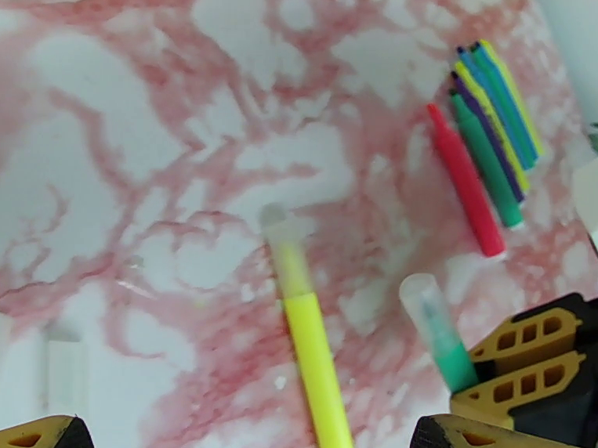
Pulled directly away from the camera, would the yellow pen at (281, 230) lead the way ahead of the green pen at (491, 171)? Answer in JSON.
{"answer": "no"}
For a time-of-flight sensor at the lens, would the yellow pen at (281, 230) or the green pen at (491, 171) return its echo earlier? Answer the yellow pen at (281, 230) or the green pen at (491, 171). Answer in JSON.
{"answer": "the yellow pen"}
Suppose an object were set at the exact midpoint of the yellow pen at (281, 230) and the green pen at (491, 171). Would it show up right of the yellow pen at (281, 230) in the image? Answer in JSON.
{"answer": "yes"}
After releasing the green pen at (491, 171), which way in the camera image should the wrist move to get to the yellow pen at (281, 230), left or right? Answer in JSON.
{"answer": "left"}
